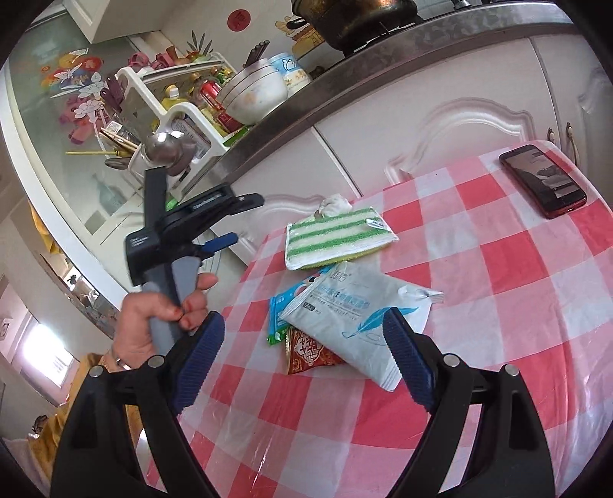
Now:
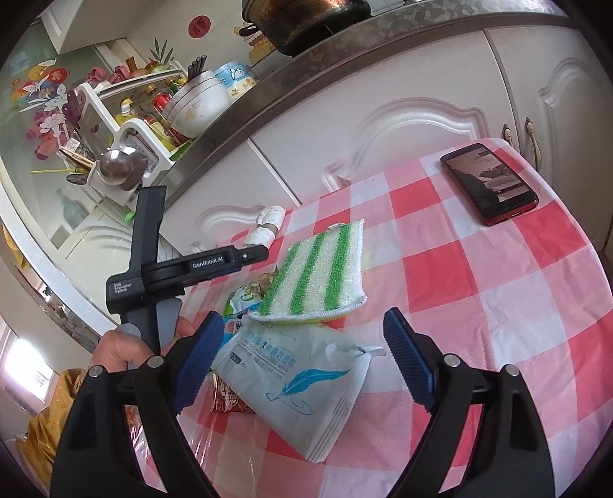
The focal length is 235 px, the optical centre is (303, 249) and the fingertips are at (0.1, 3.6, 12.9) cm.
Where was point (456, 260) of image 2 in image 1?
[527, 248]
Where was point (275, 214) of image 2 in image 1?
[336, 203]
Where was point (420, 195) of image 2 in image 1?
[486, 189]
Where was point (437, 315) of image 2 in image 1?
[518, 294]
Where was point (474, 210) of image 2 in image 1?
[536, 205]
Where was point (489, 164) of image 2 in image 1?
[544, 164]
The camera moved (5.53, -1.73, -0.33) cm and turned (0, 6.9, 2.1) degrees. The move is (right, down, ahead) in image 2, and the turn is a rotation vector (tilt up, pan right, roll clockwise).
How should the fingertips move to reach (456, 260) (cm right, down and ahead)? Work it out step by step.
Same point in image 1: (527, 248)
Lens distortion: too large to triangulate
Depth ≈ 16.0 cm
Right of the camera ≈ 12.4 cm
Down from the camera ≈ 0.9 cm
From the fingertips = (right, down, depth) - fingertips = (12.4, 0.9, 16.0) - (0.1, 3.6, 12.9) = (12.3, -2.7, 3.1) cm
Is that point where the fingertips would close? no
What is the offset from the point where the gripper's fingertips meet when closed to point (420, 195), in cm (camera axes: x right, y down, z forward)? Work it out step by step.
Same point in image 1: (486, 189)
Lens distortion: too large to triangulate
Depth ≈ 23.6 cm
Right of the camera ≈ 13.2 cm
Down from the camera ≈ -6.1 cm
From the fingertips = (right, down, depth) - fingertips = (13.2, -6.1, 23.6) - (0.1, 3.6, 12.9) = (13.1, -9.7, 10.7) cm
Is that point where the fingertips would close? no
